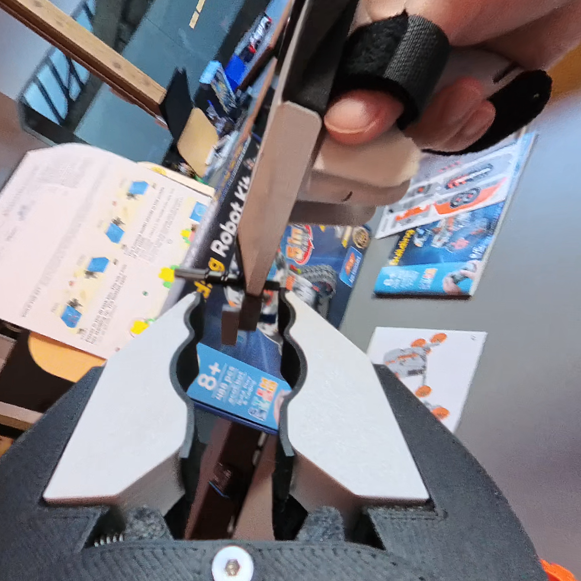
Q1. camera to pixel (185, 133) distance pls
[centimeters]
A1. 204cm

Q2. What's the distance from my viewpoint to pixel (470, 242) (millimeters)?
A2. 399mm

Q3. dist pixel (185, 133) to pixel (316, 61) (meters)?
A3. 2.18m

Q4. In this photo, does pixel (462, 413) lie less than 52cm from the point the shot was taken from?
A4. yes

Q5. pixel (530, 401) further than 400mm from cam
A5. no

